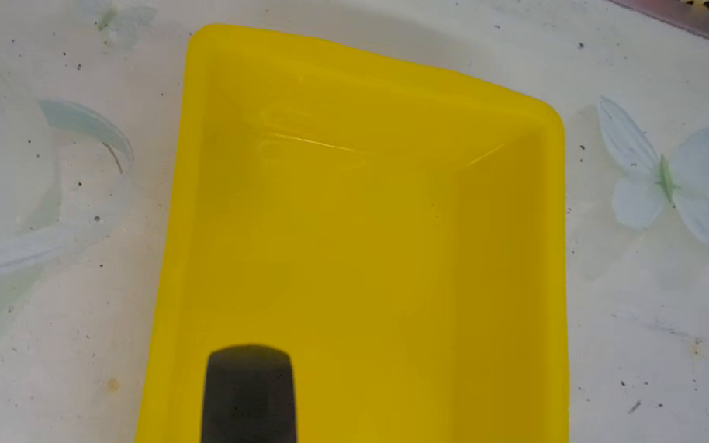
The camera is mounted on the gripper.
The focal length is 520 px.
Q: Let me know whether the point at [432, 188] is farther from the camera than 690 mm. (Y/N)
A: N.
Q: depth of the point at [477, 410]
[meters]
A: About 0.289 m.
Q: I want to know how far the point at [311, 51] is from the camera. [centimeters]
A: About 24.1 cm.
